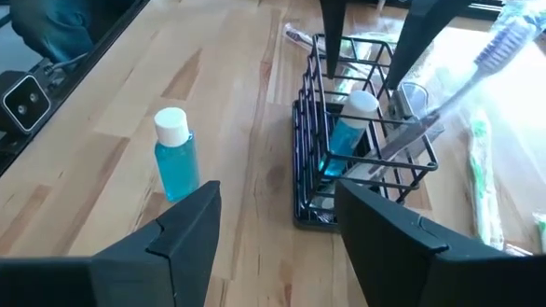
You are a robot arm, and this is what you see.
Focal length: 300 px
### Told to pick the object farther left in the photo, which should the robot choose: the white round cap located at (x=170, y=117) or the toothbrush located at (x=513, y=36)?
The white round cap.

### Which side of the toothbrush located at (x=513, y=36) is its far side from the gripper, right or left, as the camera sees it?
Right.

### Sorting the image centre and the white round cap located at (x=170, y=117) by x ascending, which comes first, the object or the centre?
The object.

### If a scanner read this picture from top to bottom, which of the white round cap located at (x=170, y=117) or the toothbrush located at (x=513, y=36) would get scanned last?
The white round cap.

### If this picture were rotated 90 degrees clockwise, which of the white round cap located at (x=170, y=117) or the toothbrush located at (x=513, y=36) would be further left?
The white round cap.

